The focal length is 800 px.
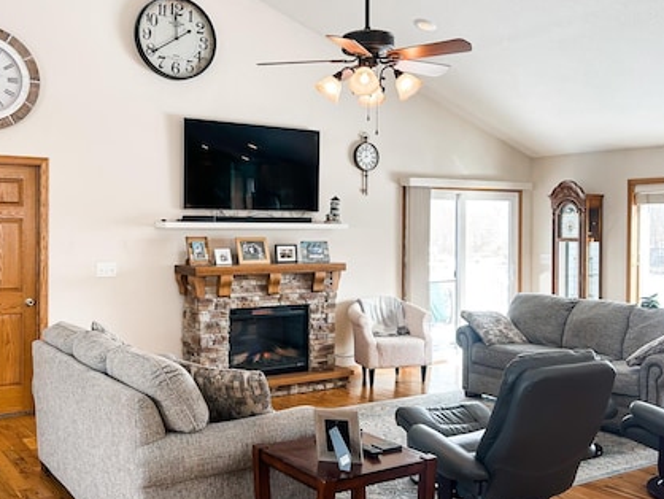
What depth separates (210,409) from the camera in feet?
11.9

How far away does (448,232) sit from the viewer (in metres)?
8.60

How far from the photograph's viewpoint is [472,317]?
22.0 ft

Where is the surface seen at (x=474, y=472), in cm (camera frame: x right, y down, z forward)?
(59, 93, 331)

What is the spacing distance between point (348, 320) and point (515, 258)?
2.51 metres

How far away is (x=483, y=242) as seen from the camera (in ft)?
29.2

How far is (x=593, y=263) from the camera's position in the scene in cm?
817

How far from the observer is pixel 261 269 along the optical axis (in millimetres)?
6865

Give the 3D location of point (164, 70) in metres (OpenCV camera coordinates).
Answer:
(-1.40, -1.50, 6.69)

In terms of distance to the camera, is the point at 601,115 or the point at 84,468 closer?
the point at 84,468

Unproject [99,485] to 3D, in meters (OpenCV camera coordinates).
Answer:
(-1.07, 1.09, 3.72)

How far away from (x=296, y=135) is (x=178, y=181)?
1.20 meters

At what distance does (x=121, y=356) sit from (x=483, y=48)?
14.6 feet

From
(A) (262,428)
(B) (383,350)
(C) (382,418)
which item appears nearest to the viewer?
(A) (262,428)

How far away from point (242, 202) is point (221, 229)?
30cm

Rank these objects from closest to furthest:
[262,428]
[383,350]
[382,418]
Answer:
1. [262,428]
2. [382,418]
3. [383,350]

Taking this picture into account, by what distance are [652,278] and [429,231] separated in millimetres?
2292

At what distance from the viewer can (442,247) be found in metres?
8.58

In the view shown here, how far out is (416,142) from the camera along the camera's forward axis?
820cm

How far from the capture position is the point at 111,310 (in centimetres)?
655

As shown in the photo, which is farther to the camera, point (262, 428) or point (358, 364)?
point (358, 364)

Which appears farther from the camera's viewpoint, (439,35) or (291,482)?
(439,35)

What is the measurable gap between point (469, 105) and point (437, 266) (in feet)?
5.68
